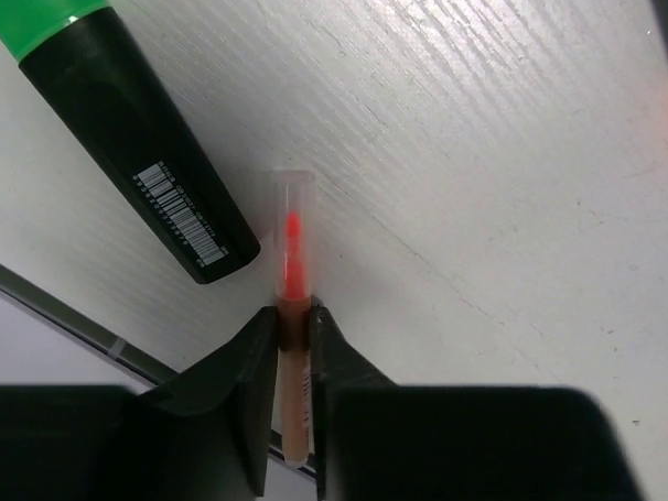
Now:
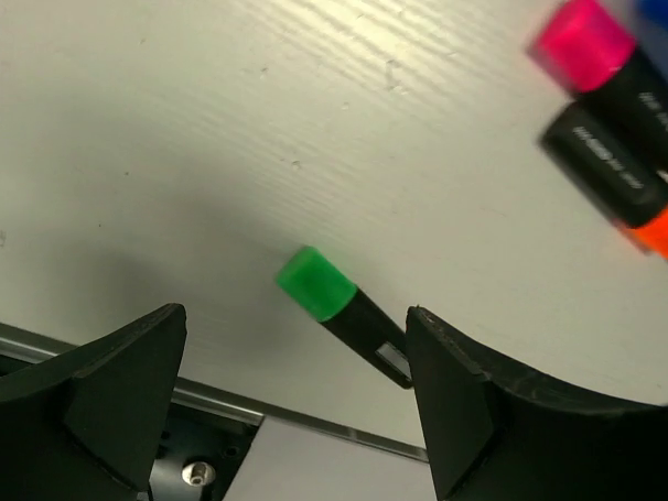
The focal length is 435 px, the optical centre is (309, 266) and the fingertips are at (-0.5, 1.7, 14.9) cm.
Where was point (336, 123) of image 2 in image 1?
out of view
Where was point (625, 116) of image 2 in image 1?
out of view
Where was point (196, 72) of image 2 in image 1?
out of view
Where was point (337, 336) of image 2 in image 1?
[53, 105]
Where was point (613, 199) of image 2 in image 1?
out of view
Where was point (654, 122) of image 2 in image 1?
out of view
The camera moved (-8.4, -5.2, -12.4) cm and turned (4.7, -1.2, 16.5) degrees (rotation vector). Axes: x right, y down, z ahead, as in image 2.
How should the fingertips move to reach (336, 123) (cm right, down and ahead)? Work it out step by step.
In image 1: out of view, so can't triangulate
Depth ≈ 19.7 cm
Right of the camera = (x - centre x) × depth / focal length = (336 - 309) × 19.7 / 435 = 1.2 cm
Down from the camera = (y - centre y) × depth / focal length = (123 - 266) × 19.7 / 435 = -6.5 cm
Offset = (right, down, depth) - fingertips = (1.2, -6.5, 19.7) - (-0.5, 1.7, 14.9) = (1.7, -8.2, 4.8) cm
Would the fingertips close on that exact spot? no
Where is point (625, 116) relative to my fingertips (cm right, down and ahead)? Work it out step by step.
In image 1: out of view, so can't triangulate
Depth ≈ 19.8 cm
Right of the camera ≈ 14.6 cm
Down from the camera ≈ -7.0 cm
Offset = (right, down, depth) - fingertips = (14.6, -7.0, 19.8) - (-0.5, 1.7, 14.9) = (15.1, -8.7, 4.9) cm
Would the fingertips close on that exact spot? no
